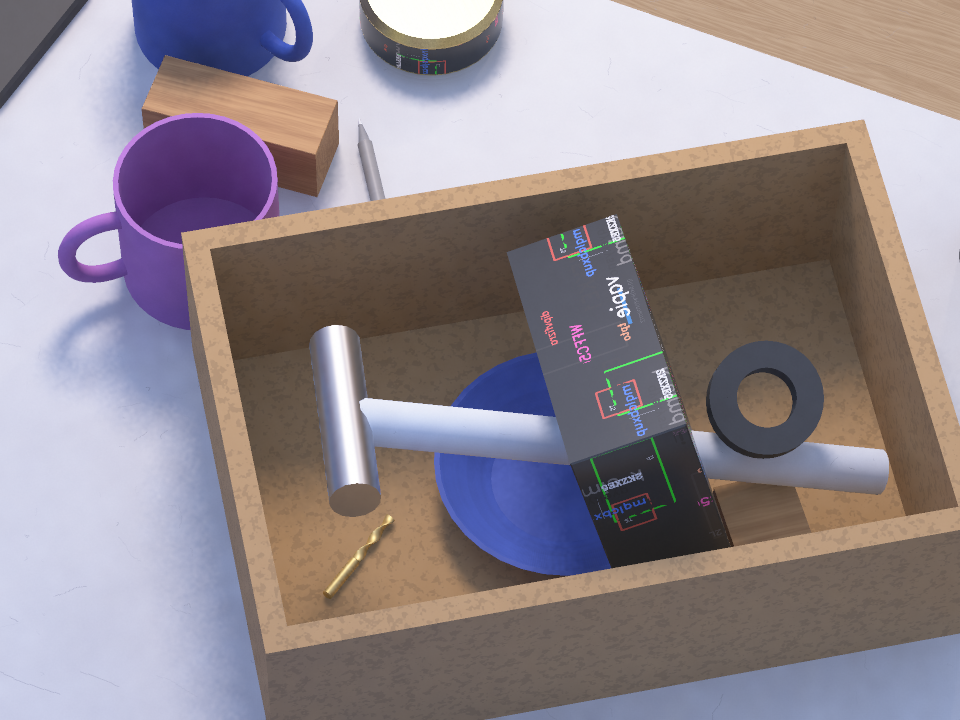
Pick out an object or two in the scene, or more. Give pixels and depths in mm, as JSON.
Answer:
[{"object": "box", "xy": [616, 396], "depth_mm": 2090}]

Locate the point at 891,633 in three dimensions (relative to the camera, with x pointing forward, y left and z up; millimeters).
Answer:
(2180, -221, -147)

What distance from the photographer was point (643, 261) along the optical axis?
228.1cm

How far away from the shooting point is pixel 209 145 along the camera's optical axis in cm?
229.1

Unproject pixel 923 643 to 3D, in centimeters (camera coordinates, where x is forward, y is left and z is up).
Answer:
(219.4, -24.0, -15.3)

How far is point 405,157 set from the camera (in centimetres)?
235.7

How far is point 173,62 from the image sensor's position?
2337mm

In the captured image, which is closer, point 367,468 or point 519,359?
point 367,468

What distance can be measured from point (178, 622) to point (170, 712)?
54mm

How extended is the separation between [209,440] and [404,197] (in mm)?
182

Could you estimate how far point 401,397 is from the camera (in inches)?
89.32

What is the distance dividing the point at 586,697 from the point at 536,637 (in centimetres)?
8.5

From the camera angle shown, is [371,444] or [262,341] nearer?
[371,444]

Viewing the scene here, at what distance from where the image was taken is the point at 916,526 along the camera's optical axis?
6.872 ft

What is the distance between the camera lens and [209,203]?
2334mm

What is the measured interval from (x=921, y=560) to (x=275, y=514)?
36.2 cm

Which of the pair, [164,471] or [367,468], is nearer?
[367,468]

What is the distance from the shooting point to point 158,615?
2.199 metres
